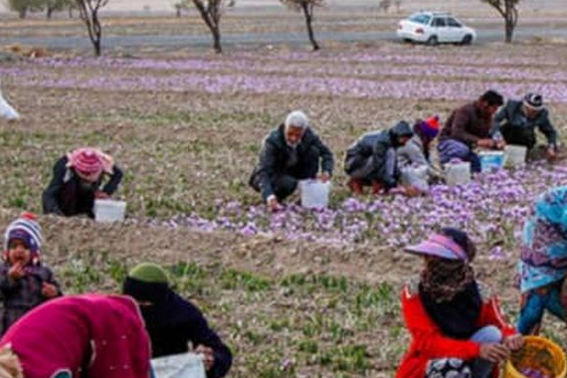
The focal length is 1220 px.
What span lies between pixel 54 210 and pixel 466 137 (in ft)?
19.5

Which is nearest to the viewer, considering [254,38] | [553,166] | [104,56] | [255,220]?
[255,220]

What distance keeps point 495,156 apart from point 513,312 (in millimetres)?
6423

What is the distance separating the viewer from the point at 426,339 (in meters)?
7.67

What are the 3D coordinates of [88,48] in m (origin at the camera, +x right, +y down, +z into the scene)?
(-8.11, -5.88, 51.52)

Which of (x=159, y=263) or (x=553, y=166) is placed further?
(x=553, y=166)

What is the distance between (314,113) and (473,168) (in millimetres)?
8664

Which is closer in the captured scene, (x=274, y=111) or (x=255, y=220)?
(x=255, y=220)

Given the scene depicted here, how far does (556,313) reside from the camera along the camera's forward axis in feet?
27.6

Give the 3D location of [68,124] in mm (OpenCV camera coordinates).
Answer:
(-3955, -1191, 22884)

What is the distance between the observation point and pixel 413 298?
7725 mm

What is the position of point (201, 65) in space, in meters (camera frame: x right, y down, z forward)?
(-2.64, -4.01, 39.65)

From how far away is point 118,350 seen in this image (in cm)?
583

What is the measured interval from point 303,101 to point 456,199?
502 inches

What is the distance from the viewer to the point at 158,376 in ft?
24.0

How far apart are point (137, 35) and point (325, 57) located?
2532 cm

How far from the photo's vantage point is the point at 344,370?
28.2 feet

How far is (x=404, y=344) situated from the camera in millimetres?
9098

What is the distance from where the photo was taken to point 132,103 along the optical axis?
27088 millimetres

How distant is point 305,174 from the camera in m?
14.4

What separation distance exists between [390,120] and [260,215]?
954cm

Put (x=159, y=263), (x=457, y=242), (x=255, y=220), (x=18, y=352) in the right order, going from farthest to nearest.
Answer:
1. (x=255, y=220)
2. (x=159, y=263)
3. (x=457, y=242)
4. (x=18, y=352)

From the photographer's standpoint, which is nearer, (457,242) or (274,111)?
(457,242)
